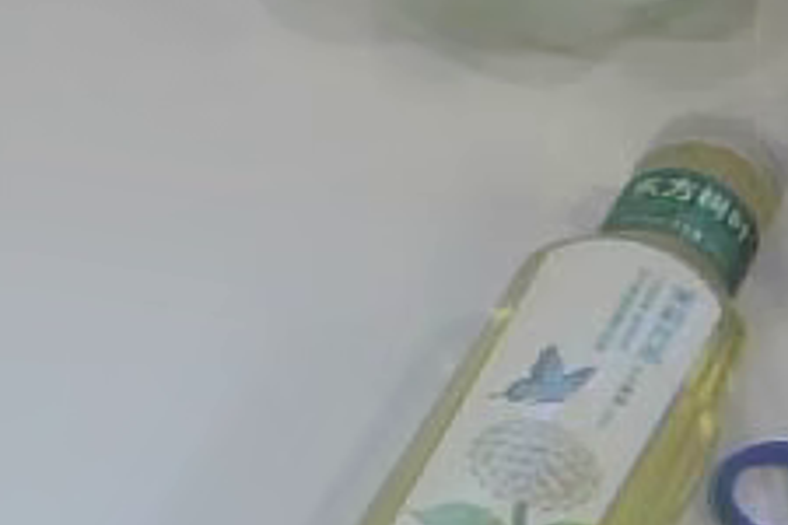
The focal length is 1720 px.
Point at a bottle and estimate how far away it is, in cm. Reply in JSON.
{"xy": [544, 495], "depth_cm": 36.9}
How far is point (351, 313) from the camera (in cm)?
48.5
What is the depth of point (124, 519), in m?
0.436
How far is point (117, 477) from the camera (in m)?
0.445
